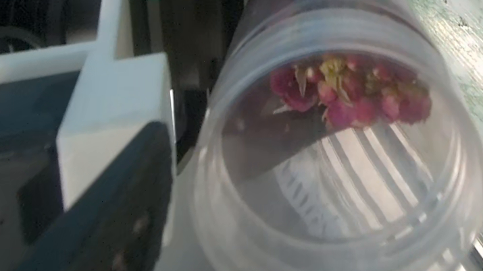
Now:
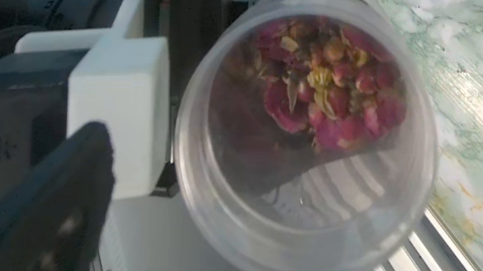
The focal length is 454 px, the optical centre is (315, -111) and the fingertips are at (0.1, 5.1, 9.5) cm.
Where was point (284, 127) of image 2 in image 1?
[293, 107]
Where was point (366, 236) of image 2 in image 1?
[402, 258]
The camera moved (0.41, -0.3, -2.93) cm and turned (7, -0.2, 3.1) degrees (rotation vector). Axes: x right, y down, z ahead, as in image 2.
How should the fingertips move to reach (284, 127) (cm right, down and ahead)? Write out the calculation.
In image 1: (293, 107)
Lens distortion: small, but non-square pixels can throw off triangulation
Depth ≈ 14.1 cm
Right of the camera ≈ -1.0 cm
Down from the camera ≈ 6.9 cm
Offset = (right, down, depth) − fingertips = (-1.0, 6.9, 14.1) − (0.1, 5.1, 9.5) = (-1.1, 1.8, 4.6) cm
Would closing now pinch that exact spot? no
